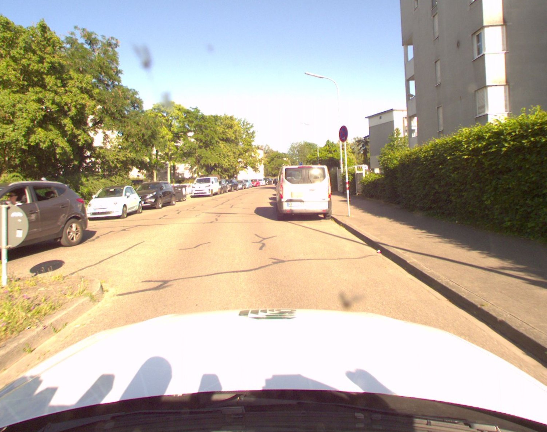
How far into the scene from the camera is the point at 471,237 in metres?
7.57

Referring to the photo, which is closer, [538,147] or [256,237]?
[538,147]

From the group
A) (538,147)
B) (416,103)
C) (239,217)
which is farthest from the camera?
(416,103)

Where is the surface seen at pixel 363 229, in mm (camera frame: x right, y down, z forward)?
(2348, 310, 9514)

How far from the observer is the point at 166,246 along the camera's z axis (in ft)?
26.7

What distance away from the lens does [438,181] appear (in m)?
10.6

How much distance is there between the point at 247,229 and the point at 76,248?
4.53 m

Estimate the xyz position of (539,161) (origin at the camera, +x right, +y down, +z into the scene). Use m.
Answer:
(5.00, -1.03, 6.76)

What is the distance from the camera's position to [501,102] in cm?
1587

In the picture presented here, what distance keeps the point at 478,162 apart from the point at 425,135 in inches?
606

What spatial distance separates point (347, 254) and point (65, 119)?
16240 mm

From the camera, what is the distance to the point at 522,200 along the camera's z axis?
291 inches

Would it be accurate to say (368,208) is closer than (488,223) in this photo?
No

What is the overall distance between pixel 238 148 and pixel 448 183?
69365 millimetres

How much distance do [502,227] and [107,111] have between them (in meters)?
25.9

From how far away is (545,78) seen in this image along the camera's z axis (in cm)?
1557

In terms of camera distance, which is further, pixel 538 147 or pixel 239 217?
pixel 239 217

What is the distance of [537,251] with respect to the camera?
19.9 feet

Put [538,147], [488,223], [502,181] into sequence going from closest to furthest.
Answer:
1. [538,147]
2. [502,181]
3. [488,223]

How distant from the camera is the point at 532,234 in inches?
283

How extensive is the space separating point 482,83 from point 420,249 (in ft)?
43.6

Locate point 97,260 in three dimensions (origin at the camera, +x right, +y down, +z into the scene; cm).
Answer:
(-350, 85, 695)

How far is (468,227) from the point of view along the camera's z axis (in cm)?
871
